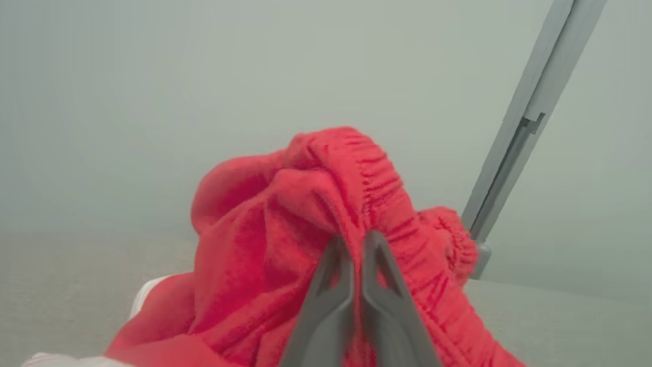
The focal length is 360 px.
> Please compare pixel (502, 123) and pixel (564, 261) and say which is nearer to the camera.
pixel (502, 123)
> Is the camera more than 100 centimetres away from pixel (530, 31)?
nope
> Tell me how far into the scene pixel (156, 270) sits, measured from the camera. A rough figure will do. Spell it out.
thirty-two centimetres
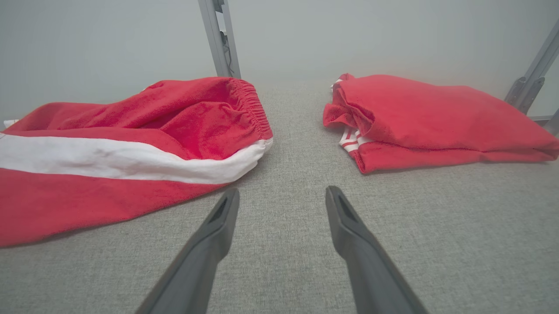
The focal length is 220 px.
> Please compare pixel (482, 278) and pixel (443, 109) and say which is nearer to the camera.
pixel (482, 278)
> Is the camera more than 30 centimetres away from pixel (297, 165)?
nope
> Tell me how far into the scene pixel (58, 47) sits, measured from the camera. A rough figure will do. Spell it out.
fifty-seven centimetres
